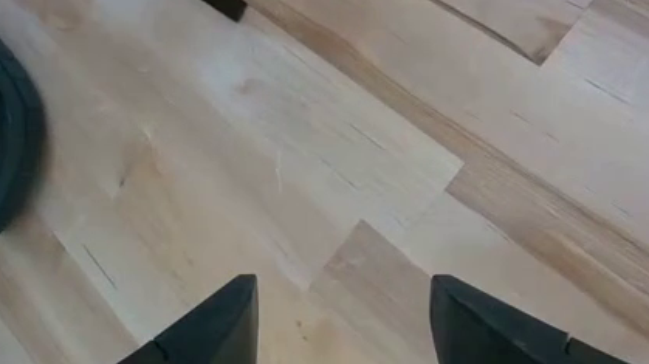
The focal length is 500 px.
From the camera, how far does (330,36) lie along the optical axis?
231 mm

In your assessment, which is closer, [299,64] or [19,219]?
[299,64]

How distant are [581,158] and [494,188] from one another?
0.031 metres

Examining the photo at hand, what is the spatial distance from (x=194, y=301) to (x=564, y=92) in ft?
0.627

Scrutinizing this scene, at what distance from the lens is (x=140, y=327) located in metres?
0.267

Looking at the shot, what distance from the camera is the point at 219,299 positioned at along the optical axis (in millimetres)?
88

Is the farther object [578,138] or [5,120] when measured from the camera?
[5,120]

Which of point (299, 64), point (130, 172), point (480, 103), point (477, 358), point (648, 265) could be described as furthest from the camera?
point (130, 172)

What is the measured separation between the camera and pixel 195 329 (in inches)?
2.97

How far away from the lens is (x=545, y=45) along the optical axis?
192mm

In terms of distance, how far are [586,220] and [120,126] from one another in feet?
0.781

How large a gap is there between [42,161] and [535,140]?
0.283m

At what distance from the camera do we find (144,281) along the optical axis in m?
0.268

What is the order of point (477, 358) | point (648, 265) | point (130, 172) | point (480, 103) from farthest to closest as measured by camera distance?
point (130, 172) → point (480, 103) → point (648, 265) → point (477, 358)

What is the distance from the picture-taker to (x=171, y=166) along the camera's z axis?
0.266 meters

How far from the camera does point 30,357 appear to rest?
305mm

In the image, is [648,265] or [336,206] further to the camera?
[336,206]

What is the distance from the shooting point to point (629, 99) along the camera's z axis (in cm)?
17.8

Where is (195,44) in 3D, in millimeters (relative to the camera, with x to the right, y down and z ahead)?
(-67, -71, 265)

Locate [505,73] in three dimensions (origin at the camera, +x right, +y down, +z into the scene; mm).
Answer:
(69, -41, 197)

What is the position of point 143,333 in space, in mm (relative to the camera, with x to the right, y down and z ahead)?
(-98, 82, 266)

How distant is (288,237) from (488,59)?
113 millimetres

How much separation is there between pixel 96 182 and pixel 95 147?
0.020 m
